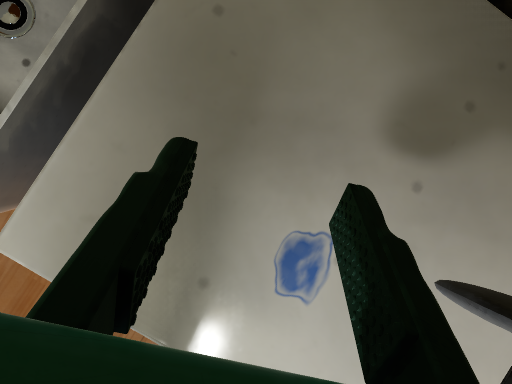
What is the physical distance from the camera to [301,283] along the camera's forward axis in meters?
0.398

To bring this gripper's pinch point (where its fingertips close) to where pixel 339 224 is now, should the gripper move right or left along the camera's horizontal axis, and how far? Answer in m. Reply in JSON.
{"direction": "right", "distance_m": 0.027}

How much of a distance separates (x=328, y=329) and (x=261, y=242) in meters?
0.131

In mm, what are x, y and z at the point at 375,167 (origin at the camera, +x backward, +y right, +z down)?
(-403, 140, -29)

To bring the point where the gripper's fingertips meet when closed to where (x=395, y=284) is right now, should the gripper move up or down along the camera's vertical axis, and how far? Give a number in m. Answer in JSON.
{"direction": "down", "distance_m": 0.031}

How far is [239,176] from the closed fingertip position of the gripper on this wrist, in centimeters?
24.3

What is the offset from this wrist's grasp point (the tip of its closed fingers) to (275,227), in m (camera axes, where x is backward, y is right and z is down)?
(-0.248, 0.017, 0.047)

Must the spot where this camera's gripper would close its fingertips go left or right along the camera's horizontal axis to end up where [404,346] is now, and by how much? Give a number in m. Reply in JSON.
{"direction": "right", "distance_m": 0.029}

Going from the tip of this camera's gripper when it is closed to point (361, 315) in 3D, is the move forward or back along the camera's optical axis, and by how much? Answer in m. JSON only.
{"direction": "back", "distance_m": 0.047}

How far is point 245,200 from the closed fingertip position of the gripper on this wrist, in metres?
0.245

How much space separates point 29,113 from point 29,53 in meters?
0.354

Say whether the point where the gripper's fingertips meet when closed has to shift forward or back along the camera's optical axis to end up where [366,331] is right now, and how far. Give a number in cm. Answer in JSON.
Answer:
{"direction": "back", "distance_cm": 5.3}

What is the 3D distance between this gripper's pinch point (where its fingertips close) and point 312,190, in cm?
25.8

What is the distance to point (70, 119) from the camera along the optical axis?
0.488 metres

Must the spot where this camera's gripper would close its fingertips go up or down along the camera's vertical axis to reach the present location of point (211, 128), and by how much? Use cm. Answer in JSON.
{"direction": "up", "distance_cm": 6.4}

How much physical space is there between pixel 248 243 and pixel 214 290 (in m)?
0.066

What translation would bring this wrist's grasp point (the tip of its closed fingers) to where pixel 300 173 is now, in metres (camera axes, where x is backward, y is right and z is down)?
(-0.248, 0.046, -0.015)

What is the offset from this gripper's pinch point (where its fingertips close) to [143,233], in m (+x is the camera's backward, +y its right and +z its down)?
(0.065, -0.032, 0.016)

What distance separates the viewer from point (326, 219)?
15.71 inches

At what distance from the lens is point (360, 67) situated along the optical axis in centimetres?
39.7
